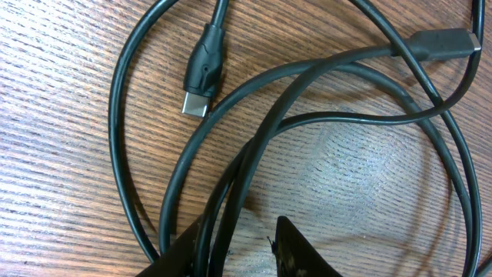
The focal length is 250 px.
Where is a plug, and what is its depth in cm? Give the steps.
Position in the image: (204, 68)
Edges: (194, 114), (214, 25)
Size in pixels = √((214 − 194)² + (114 − 25)²) = 91 px
True size ≈ 2.8 cm
Distance = focal length × true size / size in pixels = 250 × 2.8 / 91 = 7.7 cm
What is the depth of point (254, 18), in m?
0.083
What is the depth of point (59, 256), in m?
0.085
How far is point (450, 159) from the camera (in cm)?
12.4
